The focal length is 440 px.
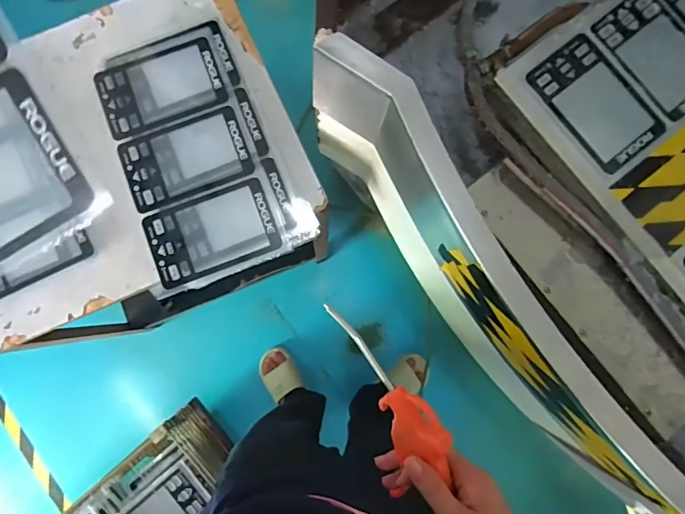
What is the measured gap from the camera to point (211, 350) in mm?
1542

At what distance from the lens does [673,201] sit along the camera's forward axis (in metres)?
0.66

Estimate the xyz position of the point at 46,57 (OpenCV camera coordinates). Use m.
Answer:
(-0.509, -0.343, 0.745)

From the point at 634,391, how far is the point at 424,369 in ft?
2.36

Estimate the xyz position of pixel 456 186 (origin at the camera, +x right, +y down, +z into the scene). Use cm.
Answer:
(12.4, -7.6, 48.1)

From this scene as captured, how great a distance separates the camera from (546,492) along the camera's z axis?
1.31m

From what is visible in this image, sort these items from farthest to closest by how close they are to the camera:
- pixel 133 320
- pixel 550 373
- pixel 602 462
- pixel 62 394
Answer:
1. pixel 62 394
2. pixel 133 320
3. pixel 602 462
4. pixel 550 373

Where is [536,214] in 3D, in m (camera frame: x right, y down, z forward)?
(0.308, -0.067, 0.703)

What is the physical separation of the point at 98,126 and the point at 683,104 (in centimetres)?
89.7

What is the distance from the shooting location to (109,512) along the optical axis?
1037 mm

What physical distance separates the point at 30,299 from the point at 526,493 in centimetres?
141.2

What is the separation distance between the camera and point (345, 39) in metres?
0.48

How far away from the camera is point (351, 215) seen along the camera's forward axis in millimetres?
1458

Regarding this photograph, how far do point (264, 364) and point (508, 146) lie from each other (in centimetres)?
100.2

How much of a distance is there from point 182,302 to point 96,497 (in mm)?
517

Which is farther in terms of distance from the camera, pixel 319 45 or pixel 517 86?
pixel 517 86

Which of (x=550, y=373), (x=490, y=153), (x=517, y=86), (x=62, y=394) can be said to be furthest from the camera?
(x=62, y=394)

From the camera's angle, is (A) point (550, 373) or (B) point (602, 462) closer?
(A) point (550, 373)

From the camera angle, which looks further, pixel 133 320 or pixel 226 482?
pixel 133 320

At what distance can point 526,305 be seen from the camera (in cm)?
47.5

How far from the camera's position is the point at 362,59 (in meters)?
0.48

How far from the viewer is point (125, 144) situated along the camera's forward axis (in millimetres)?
681

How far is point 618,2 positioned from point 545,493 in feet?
4.18
